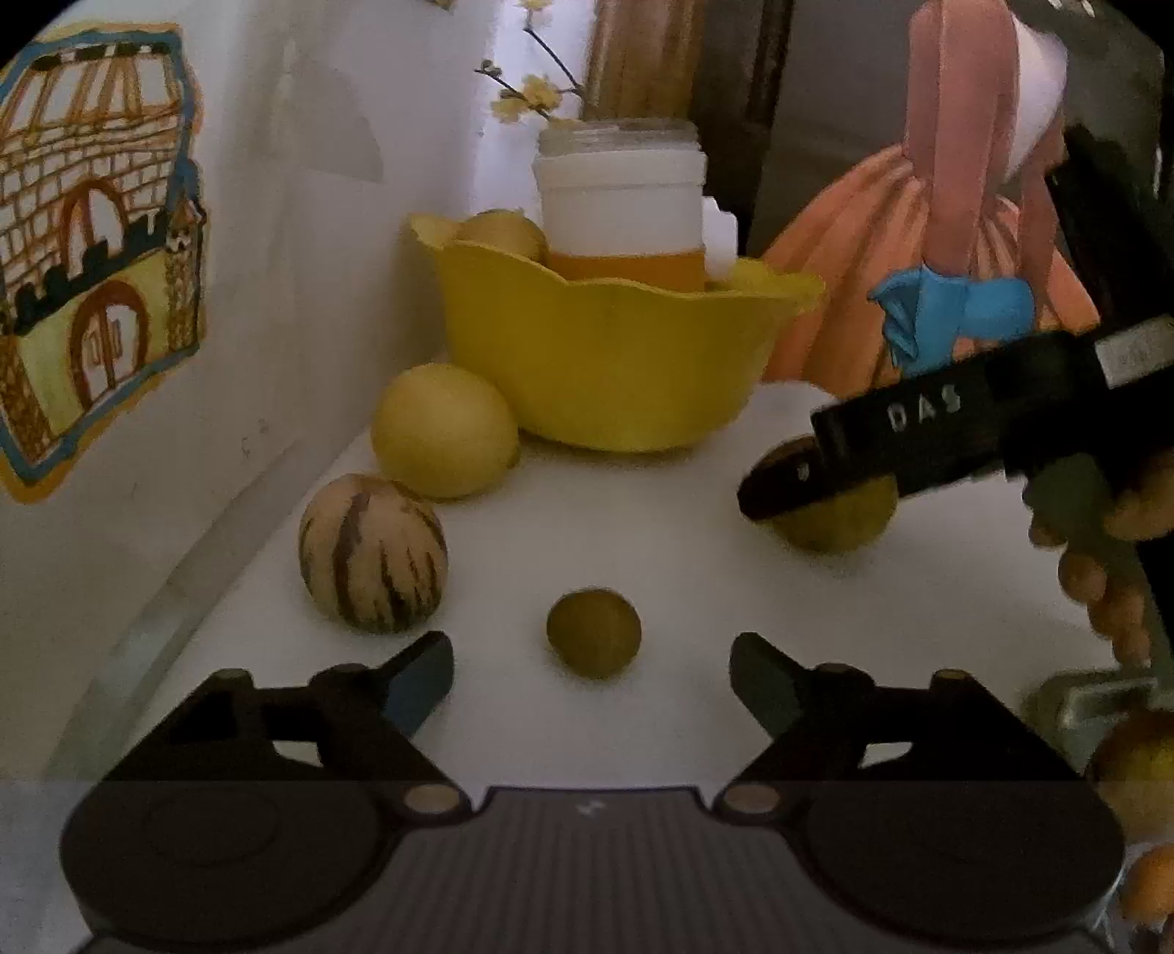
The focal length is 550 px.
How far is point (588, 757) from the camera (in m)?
0.141
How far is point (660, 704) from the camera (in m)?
0.160
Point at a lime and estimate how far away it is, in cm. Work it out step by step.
Pixel: (593, 633)
Edges: (546, 634), (642, 634)
Apparent span = 642 - 546 = 96 px
Physical span ≈ 2.9 cm
Depth = focal length * physical span / apparent span = 550 * 2.9 / 96 = 16.6 cm
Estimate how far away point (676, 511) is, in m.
0.246
